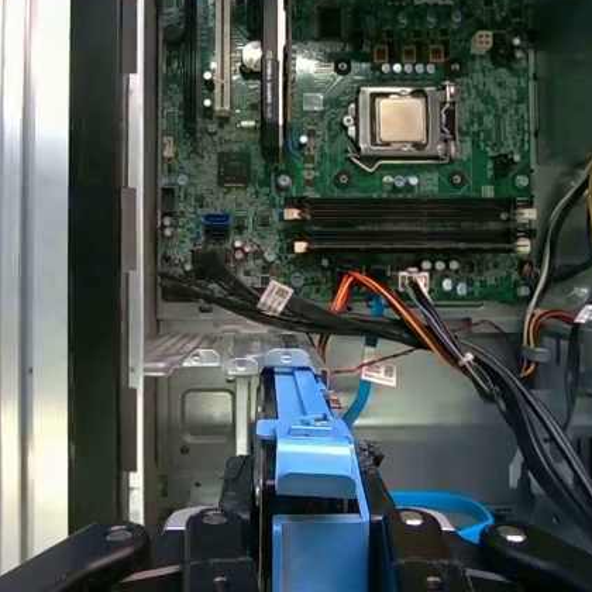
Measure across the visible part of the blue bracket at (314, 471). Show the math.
Actual span ≈ 1.7 cm
Endpoints: (275, 475), (358, 467)
Span in the image = √((358 - 275)² + (475 - 467)²) = 83 px
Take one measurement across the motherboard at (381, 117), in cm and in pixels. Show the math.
Actual span ≈ 24.3 cm
Endpoints: (161, 115), (530, 119)
Span in the image = √((530 - 161)² + (119 - 115)²) = 369 px
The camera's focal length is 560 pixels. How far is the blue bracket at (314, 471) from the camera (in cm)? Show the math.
Distance = focal length · actual span / span in the image = 560 · 1.7 / 83 = 11.5 cm
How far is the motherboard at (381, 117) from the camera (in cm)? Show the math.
Distance = focal length · actual span / span in the image = 560 · 24.3 / 369 = 36.9 cm
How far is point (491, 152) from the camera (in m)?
0.366
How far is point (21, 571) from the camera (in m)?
0.091
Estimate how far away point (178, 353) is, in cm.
27.5
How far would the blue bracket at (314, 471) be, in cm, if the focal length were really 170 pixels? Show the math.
Distance = focal length · actual span / span in the image = 170 · 1.7 / 83 = 3.5 cm
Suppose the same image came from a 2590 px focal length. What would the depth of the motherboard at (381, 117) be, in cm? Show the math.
Distance = focal length · actual span / span in the image = 2590 · 24.3 / 369 = 170.6 cm
